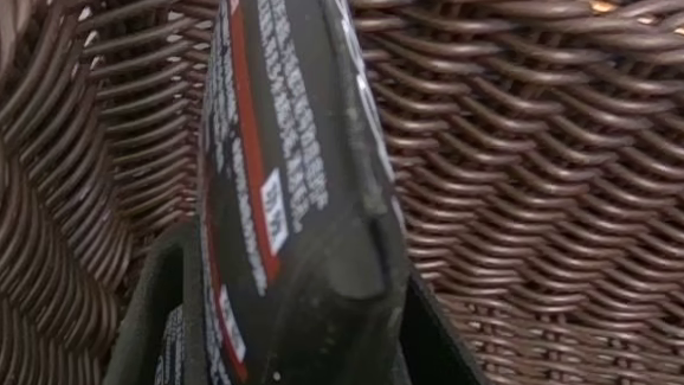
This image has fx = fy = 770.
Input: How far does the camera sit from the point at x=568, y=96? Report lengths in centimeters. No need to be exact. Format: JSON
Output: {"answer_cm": 18}
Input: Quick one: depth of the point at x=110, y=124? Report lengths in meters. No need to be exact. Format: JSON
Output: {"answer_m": 0.17}
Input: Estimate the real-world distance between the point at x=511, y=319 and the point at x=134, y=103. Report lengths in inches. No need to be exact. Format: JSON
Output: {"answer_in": 5}
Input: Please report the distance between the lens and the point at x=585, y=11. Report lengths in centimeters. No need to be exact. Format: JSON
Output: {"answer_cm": 16}
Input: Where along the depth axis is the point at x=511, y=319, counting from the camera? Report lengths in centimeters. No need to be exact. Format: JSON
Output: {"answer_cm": 24}
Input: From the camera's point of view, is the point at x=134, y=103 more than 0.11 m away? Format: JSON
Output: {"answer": true}
